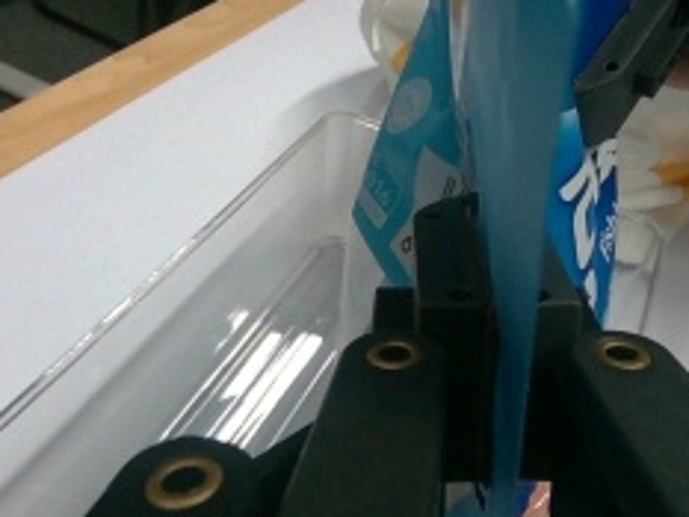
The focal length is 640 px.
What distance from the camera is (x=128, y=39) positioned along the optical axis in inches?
68.08

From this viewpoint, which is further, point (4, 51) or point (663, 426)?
point (4, 51)

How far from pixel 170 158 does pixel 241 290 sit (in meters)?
0.12

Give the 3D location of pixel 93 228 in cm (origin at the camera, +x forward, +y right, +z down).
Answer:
(34.8, -12.9, -1.6)

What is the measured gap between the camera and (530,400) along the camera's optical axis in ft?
0.25

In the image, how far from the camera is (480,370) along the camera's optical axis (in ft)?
0.25

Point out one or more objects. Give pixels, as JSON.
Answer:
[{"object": "thin blue film", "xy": [516, 246]}]

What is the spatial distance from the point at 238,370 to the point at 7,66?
1.55m

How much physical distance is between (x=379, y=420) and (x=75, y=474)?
0.22m

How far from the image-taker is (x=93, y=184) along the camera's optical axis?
1.224 feet

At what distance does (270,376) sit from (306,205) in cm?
9.0

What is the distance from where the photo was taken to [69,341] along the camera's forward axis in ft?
0.98

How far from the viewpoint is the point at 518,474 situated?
78 millimetres

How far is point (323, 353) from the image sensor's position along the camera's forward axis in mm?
299

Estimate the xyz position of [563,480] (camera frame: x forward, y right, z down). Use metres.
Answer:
(0.076, 0.026, 0.027)

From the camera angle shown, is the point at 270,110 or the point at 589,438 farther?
the point at 270,110

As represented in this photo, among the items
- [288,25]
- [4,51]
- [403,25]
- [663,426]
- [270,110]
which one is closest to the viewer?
[663,426]

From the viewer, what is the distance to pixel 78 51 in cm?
168.5
